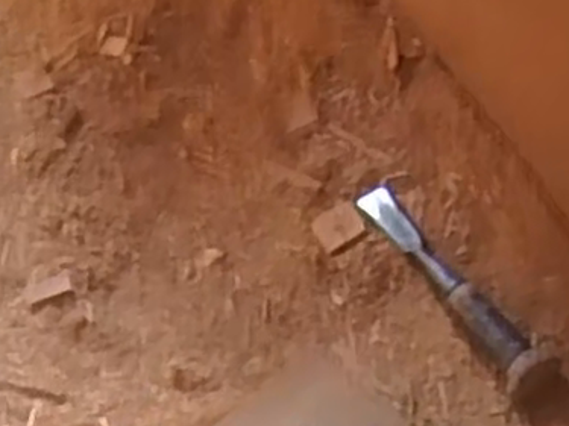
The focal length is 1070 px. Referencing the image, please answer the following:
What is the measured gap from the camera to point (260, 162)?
1027 millimetres

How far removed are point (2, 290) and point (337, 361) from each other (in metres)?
0.30

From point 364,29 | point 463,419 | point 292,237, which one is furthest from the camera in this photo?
point 364,29

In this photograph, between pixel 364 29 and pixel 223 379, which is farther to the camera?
pixel 364 29

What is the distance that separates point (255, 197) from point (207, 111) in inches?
4.88

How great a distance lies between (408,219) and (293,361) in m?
0.17

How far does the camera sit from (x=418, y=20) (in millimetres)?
1037

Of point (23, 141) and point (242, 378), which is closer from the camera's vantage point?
point (242, 378)

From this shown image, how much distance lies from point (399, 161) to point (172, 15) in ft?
1.08

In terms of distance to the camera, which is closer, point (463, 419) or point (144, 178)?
point (463, 419)

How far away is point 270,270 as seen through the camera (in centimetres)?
95.9

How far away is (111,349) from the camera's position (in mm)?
907

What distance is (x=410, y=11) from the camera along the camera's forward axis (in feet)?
3.43

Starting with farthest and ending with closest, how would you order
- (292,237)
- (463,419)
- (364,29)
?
(364,29), (292,237), (463,419)

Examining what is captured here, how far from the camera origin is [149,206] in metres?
1.01

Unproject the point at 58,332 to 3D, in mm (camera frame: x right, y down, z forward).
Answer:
(-194, 103, 915)

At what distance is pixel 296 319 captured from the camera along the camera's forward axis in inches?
36.67

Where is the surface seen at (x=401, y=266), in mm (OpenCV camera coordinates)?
(102, 46, 939)

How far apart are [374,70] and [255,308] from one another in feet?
0.89

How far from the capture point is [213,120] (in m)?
1.07

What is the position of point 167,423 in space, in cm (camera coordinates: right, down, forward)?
(-9.2, 16.6, 84.4)

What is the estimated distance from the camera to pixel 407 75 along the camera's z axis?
1027mm

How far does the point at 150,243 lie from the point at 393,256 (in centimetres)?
22.2
